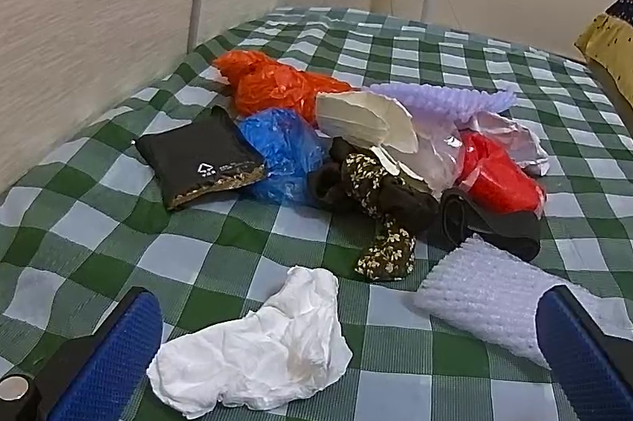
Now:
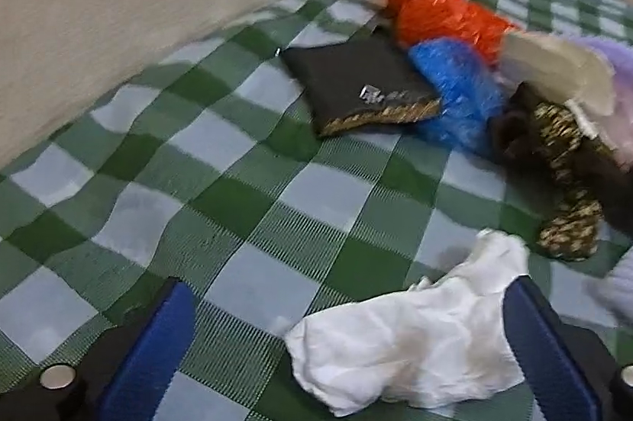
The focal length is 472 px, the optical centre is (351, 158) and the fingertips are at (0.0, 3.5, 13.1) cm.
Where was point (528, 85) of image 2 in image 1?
[341, 138]
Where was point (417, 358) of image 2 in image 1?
[245, 371]
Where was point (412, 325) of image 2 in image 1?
[236, 345]
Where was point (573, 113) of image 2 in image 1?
[377, 157]
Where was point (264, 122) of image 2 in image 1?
[124, 205]
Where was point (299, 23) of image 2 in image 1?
[151, 113]
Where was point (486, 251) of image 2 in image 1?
[290, 283]
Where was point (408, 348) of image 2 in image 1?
[235, 363]
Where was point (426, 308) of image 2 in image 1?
[247, 332]
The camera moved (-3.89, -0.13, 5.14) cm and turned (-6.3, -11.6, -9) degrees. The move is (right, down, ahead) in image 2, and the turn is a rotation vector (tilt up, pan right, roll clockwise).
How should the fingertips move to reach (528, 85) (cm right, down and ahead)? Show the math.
Same point in image 1: (341, 138)
Lens distortion: too large to triangulate
Estimated depth ~ 24.8 cm
Right of the camera ~ 9.9 cm
Down from the camera ~ -4.1 cm
Offset = (right, down, depth) - fingertips = (9.9, -4.1, 24.8) - (0.0, 3.5, 13.1) = (9.9, -7.6, 11.7) cm
Between the fingers? no
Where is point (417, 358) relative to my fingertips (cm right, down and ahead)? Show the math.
Same point in image 1: (245, 371)
Lens distortion: too large to triangulate
Estimated depth ~ 14.0 cm
Right of the camera ~ 2.1 cm
Down from the camera ~ 6.4 cm
Offset = (right, down, depth) - fingertips = (2.1, 6.4, 14.0) - (0.0, 3.5, 13.1) = (2.1, 2.9, 0.9) cm
Between the fingers? no
